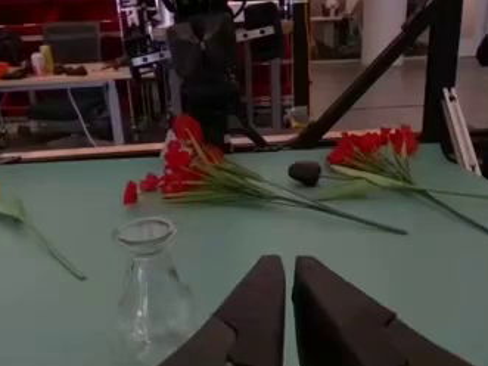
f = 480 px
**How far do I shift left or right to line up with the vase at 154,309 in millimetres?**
79 mm to the left.

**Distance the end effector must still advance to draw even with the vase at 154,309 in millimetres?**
191 mm from the fingertips.

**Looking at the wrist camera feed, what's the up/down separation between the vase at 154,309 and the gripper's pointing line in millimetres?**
Target offset 132 mm down.

